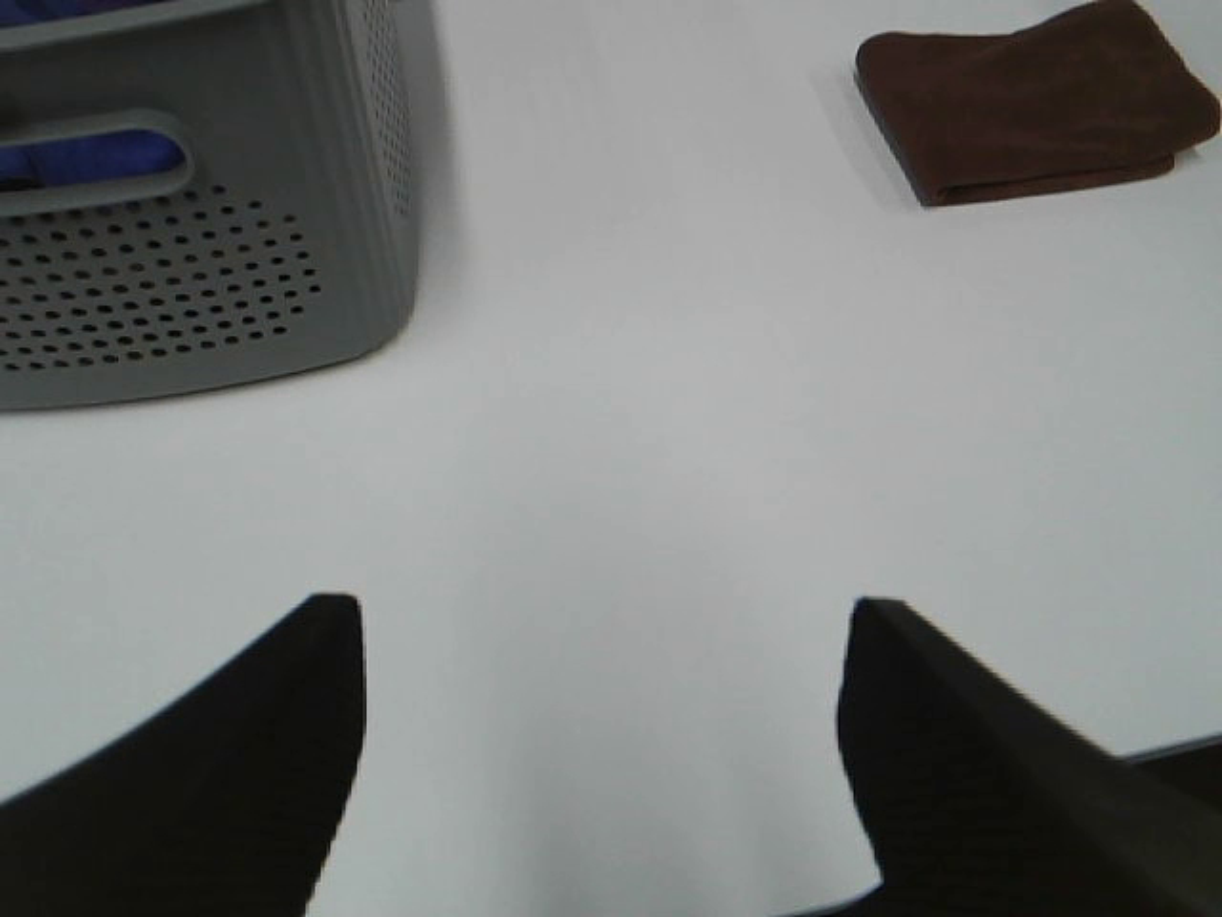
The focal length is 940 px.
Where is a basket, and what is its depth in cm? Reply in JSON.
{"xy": [193, 213], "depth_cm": 35.9}
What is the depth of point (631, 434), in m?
0.438
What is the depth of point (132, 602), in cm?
38.8
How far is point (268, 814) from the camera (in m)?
0.090
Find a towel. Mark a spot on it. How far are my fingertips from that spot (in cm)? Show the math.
Where the fingertips would meet: pixel (607, 664), depth ≈ 12.1 cm
Towel: pixel (1041, 100), depth ≈ 58.2 cm
Forward = object depth - fingertip depth = 58.2 - 12.1 = 46.1 cm
Right of the fingertips ≈ 26.5 cm
Down from the fingertips ≈ -22.5 cm
Straight-line distance = sqrt(forward^2 + right^2 + down^2) = sqrt(46.1^2 + 26.5^2 + (-22.5)^2) = 57.7 cm
